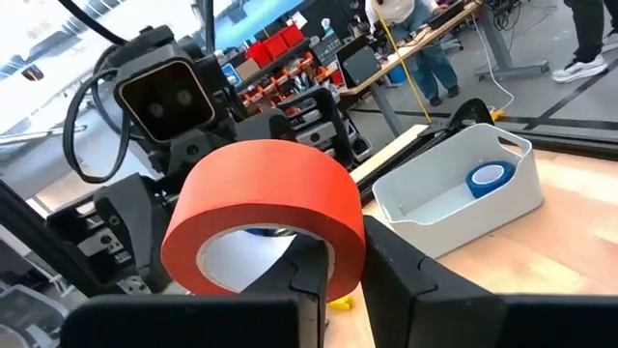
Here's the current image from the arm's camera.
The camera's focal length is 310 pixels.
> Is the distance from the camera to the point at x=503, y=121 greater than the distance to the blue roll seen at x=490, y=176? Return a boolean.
true
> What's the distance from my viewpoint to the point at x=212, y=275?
10 cm
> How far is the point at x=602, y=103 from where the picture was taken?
176 cm
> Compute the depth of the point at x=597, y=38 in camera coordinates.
211 cm
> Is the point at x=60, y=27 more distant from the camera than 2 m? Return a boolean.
true
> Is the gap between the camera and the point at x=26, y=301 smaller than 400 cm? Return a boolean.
true
